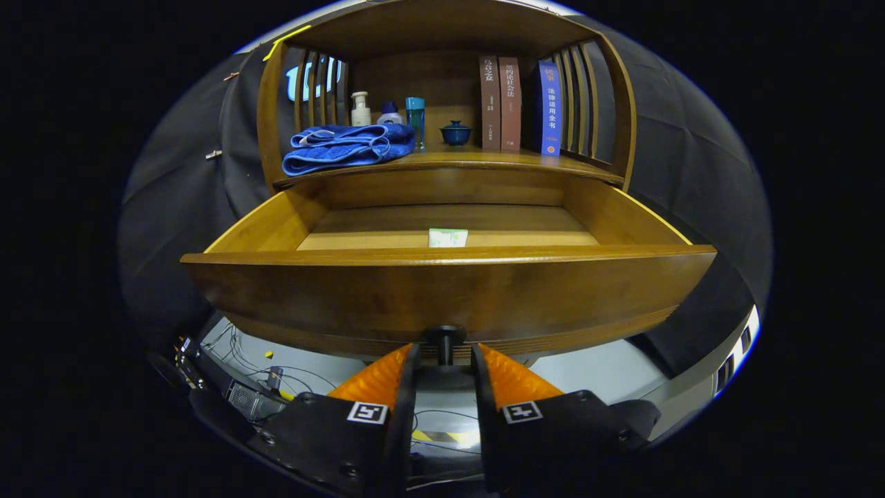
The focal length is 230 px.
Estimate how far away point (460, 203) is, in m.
0.438
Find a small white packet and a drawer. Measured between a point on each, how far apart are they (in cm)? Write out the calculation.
Small white packet: pixel (447, 237), depth ≈ 30.6 cm
Drawer: pixel (442, 291), depth ≈ 12.1 cm
Difference in the image plane ≈ 5.3 cm
Depth difference = 30.6 − 12.1 = 18.5 cm
Straight-line distance = √(difference in the image plane² + depth difference²) = √(5.3² + 18.5²) = 19.2 cm
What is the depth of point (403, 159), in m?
0.291
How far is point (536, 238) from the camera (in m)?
0.330
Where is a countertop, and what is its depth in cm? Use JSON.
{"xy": [485, 160], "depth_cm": 26.7}
